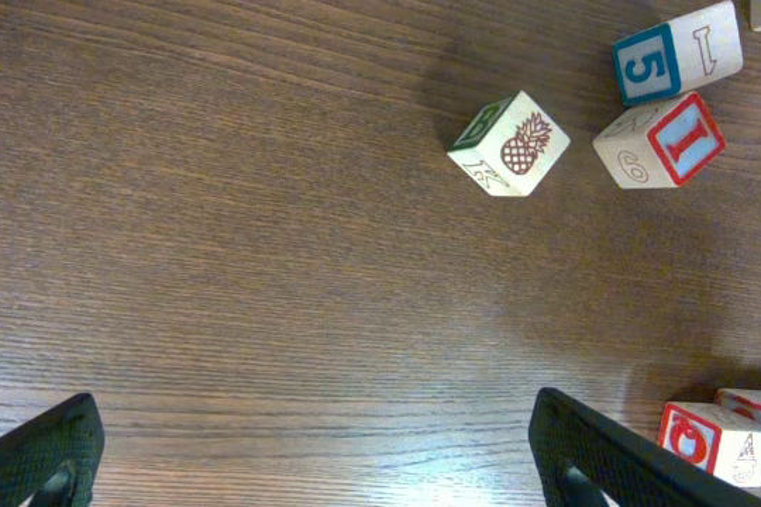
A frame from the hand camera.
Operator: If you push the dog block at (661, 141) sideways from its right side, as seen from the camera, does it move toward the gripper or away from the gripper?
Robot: toward the gripper
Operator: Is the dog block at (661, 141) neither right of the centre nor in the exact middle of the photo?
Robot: no
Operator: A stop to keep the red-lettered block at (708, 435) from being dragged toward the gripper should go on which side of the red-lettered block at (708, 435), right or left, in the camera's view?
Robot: left
